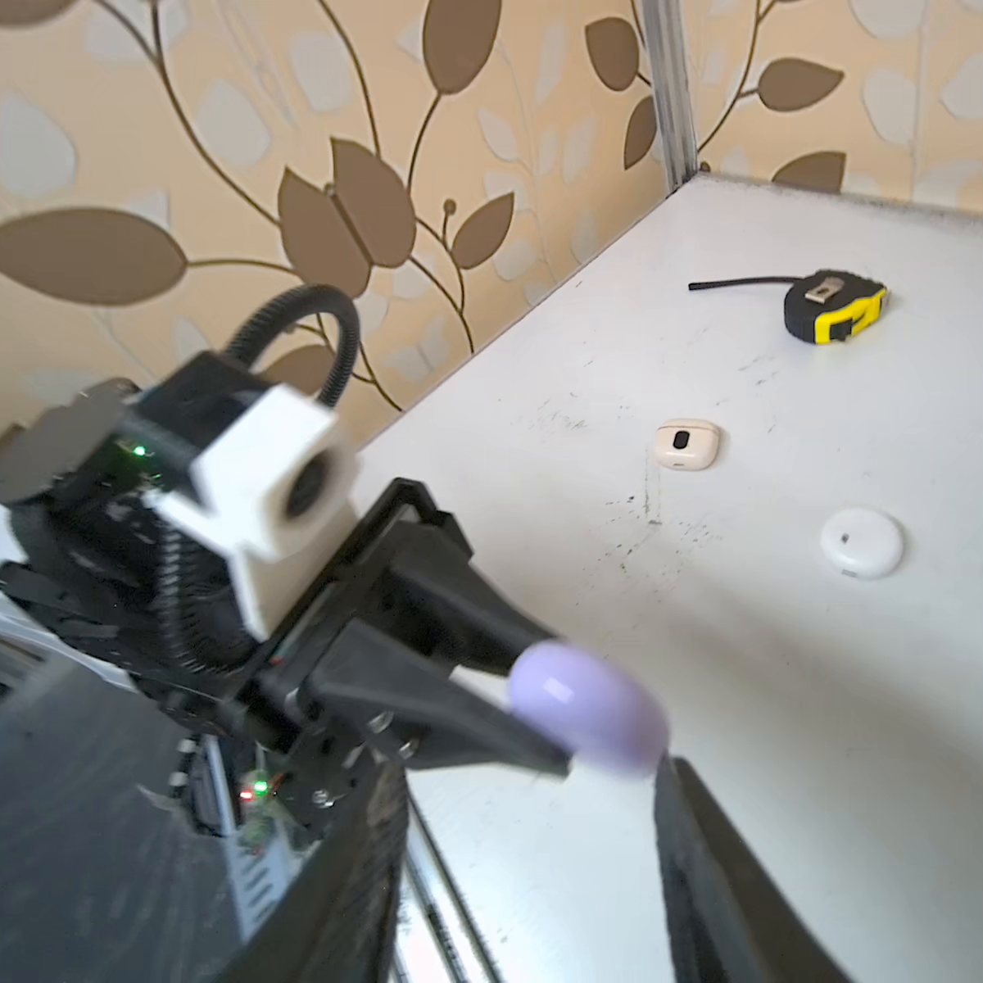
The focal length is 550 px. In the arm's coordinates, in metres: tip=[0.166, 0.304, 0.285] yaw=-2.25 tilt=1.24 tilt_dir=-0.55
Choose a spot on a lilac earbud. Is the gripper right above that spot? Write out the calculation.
Lilac earbud: pixel (578, 698)
Spot straight below the gripper: (714, 959)
Gap right in the image: about -0.004 m
Gap up in the image: about 0.039 m
Image right, in the arm's axes = (cos(yaw), sin(yaw)) = (cos(-2.25), sin(-2.25)) = (-0.628, -0.778)
Image up, in the arm's axes = (-sin(yaw), cos(yaw)) = (0.778, -0.628)
Move = gap right * image right + gap up * image up = -0.004 * (-0.628, -0.778) + 0.039 * (0.778, -0.628) = (0.033, -0.021) m
Target = tip + move = (0.166, 0.304) + (0.033, -0.021) = (0.199, 0.283) m
Length of the move = sqrt(0.033^2 + (-0.021)^2) = 0.039 m
Lined up (within 0.02 m)? 0.039 >= 0.02, so no
